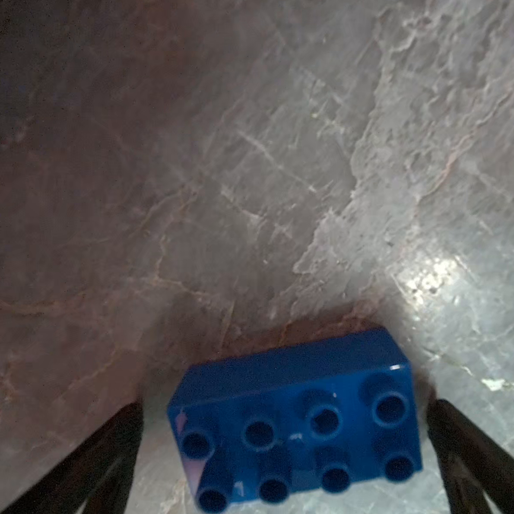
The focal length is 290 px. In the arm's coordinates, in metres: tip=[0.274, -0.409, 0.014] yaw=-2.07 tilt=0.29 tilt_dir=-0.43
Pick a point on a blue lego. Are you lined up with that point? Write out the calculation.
Blue lego: pixel (301, 417)
Where the gripper would land: (282, 421)
Offset right in the picture ~ 0.005 m
Offset up in the picture ~ 0.015 m
Picture right, in the arm's axes = (cos(yaw), sin(yaw)) = (cos(-2.07), sin(-2.07)) = (-0.479, -0.878)
Picture up, in the arm's axes = (-sin(yaw), cos(yaw)) = (0.878, -0.479)
Move = offset right * picture right + offset up * picture up = 0.005 * (-0.479, -0.878) + 0.015 * (0.878, -0.479) = (0.011, -0.012) m
Target = tip + move = (0.274, -0.409) + (0.011, -0.012) = (0.285, -0.421) m
Length of the move = sqrt(0.011**2 + (-0.012)**2) = 0.016 m
Lined up (within 0.02 m)? 0.016 < 0.02, so yes
